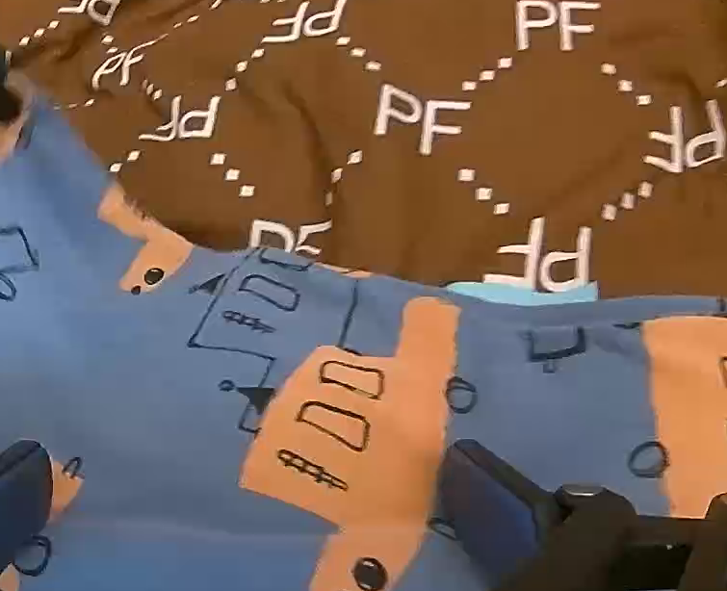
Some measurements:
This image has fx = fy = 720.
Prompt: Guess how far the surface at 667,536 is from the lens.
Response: Approximately 0.085 meters

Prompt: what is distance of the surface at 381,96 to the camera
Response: Approximately 0.232 meters

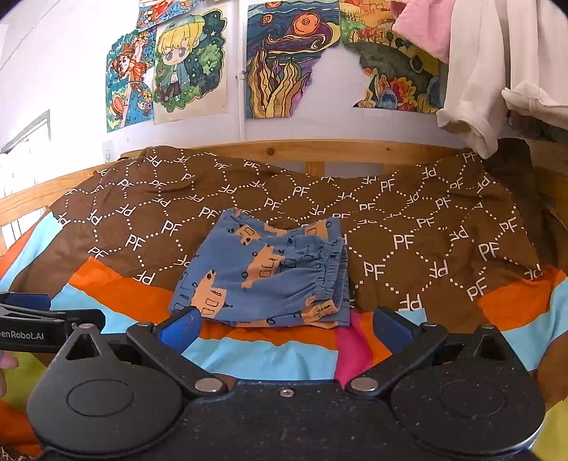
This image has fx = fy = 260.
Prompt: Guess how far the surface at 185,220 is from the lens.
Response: Approximately 0.450 meters

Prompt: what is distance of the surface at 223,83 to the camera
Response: Approximately 0.634 meters

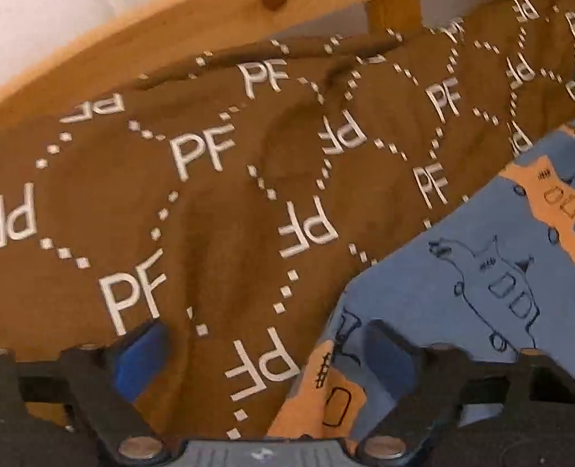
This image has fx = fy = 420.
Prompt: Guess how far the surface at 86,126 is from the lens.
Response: Approximately 0.165 meters

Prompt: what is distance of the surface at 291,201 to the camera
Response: Approximately 0.196 meters

